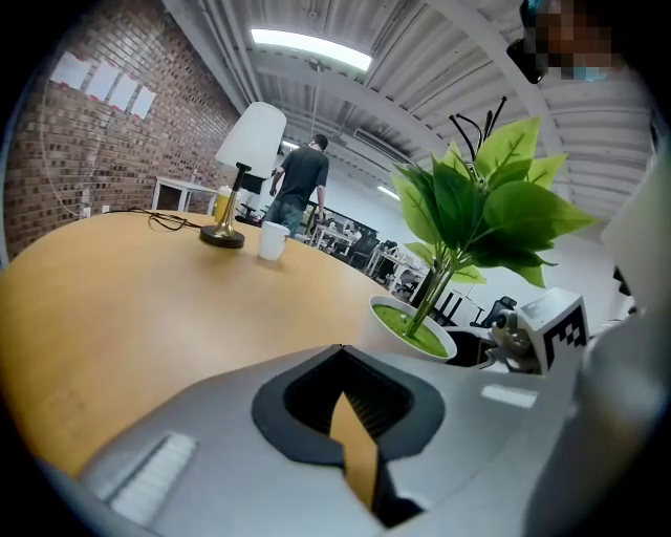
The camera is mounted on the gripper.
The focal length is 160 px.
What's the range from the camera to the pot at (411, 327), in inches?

Roughly 6.2 inches.

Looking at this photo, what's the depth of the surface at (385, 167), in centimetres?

Roughly 316.0 centimetres.

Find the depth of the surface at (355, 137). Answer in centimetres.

Roughly 245.2 centimetres.

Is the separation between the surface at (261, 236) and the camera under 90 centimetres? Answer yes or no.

Yes.

